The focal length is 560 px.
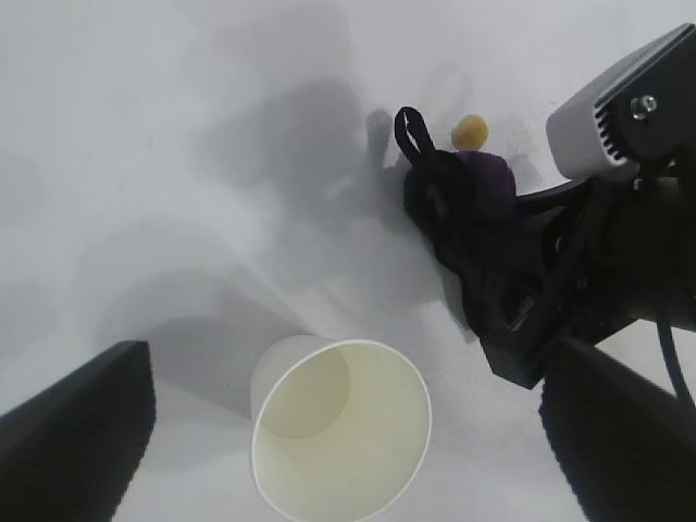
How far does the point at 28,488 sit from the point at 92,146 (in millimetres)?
199

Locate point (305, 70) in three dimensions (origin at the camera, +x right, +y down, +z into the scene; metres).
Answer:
(-0.025, -0.086, 0.276)

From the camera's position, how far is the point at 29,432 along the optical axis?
82 millimetres

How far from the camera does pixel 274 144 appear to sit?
272 mm

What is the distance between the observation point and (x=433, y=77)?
0.29 metres

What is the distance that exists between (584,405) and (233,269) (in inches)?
7.49

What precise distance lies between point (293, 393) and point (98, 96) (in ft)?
0.53

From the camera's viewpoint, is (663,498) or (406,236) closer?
(663,498)

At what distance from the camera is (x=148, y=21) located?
255 millimetres

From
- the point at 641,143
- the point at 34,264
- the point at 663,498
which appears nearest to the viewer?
the point at 663,498

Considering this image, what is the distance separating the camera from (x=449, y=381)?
0.977ft

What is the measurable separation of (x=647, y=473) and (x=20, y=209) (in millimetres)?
246

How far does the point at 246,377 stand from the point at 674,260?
0.613ft

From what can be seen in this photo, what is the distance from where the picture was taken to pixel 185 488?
0.851 feet

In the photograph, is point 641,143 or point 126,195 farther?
point 126,195

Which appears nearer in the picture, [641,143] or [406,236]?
[641,143]

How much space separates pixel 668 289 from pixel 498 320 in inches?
4.12

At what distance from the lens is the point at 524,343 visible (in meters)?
0.20

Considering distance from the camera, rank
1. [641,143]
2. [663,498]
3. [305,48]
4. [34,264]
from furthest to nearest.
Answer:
[305,48], [34,264], [641,143], [663,498]

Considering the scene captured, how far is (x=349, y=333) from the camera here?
28.3cm

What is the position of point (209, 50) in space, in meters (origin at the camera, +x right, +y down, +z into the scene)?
(-0.068, -0.091, 0.263)

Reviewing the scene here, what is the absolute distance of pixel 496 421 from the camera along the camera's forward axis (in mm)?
305

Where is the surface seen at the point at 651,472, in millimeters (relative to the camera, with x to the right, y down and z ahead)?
(45, 34, 85)
